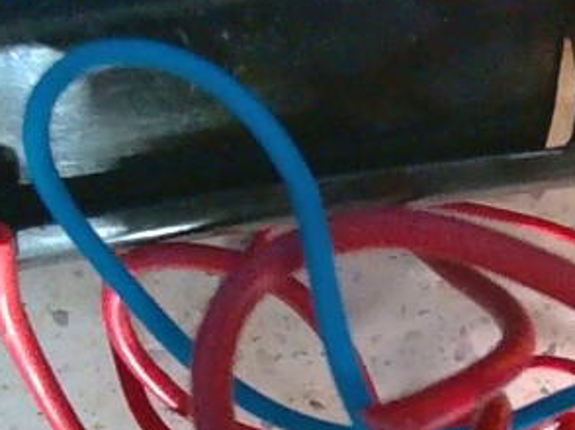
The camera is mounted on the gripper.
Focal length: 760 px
If I'm looking through this camera, how far away is the spot at pixel 398,362? Roughly 104 millimeters
Is distance camera to the spot at pixel 574,243 smaller than 60 millimeters? (Y/N) N
From this vantage point, how far off is the spot at pixel 441,298? Roughly 105 millimeters
I want to know how far the spot at pixel 441,298 is from the spot at pixel 574,243. Roughly 21 millimeters
what depth is the spot at pixel 45,327 at Roughly 106 millimeters
Next, the distance between the spot at pixel 556,247 and the spot at pixel 45,327. Roughly 71 millimeters
